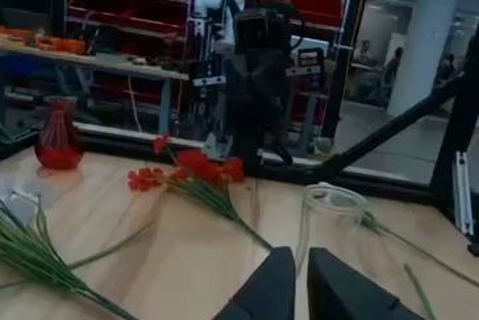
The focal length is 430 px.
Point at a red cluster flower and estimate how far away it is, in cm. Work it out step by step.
Location: (142, 179)
Endpoints: (129, 179), (162, 179)
Apparent size = 162 − 129 = 33 px
Physical size ≈ 4.9 cm
Distance = focal length × physical size ÷ apparent size = 430 × 4.9 ÷ 33 = 63.8 cm
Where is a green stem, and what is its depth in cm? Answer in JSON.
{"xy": [90, 295], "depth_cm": 37.5}
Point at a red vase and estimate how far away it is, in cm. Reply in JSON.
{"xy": [58, 148], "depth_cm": 64.8}
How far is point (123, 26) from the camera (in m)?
3.987
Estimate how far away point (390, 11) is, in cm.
495.8
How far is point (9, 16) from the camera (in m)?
3.026
